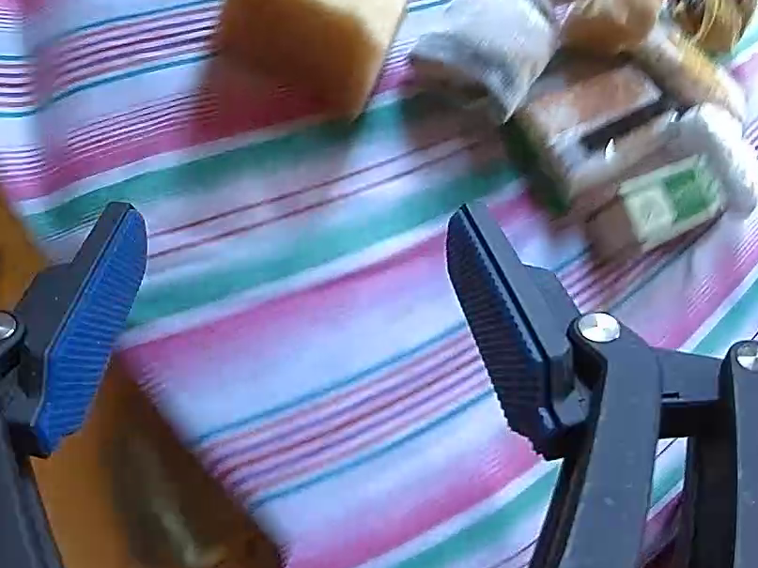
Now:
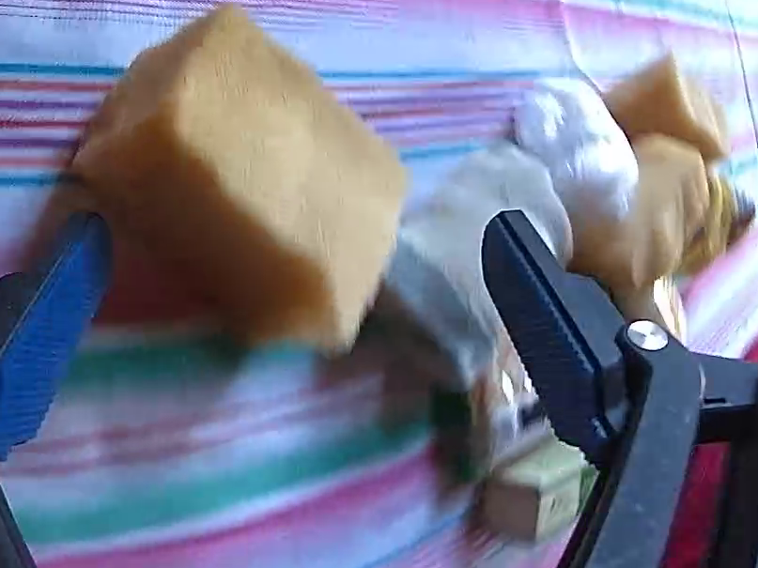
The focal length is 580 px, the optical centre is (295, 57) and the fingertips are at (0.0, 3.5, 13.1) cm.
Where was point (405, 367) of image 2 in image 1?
[477, 128]
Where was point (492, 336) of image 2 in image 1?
[513, 63]
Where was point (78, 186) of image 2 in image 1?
[221, 56]
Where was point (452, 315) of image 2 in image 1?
[472, 54]
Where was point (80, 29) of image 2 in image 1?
out of view
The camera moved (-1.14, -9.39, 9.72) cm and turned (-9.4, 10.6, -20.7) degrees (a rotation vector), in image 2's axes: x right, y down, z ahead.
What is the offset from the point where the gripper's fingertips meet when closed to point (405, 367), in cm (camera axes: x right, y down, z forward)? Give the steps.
Match in image 1: (477, 128)
Lens distortion: too large to triangulate
Depth by eye: about 17.3 cm
Right of the camera: about 3.7 cm
Down from the camera: about 10.5 cm
From the fingertips = (right, down, depth) - fingertips = (3.7, 10.5, 17.3) - (0.0, 3.5, 13.1) = (3.7, 7.0, 4.2) cm
Would the fingertips close on that exact spot? no
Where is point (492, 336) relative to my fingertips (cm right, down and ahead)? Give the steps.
Match in image 1: (513, 63)
Lens distortion: too large to triangulate
Depth by eye: about 15.0 cm
Right of the camera: about 5.8 cm
Down from the camera: about 8.3 cm
From the fingertips = (right, down, depth) - fingertips = (5.8, 8.3, 15.0) - (0.0, 3.5, 13.1) = (5.8, 4.8, 1.9) cm
Would the fingertips close on that exact spot? no
